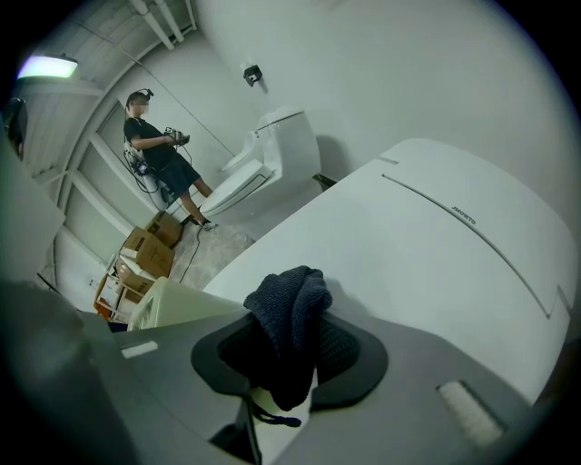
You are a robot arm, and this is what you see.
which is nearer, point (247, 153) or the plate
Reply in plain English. I can't find the plate in this picture.
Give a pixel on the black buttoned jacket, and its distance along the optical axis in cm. No black buttoned jacket in view, so I can't say.
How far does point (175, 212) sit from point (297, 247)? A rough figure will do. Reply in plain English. The distance from point (297, 247) to point (175, 212) is 293 centimetres.
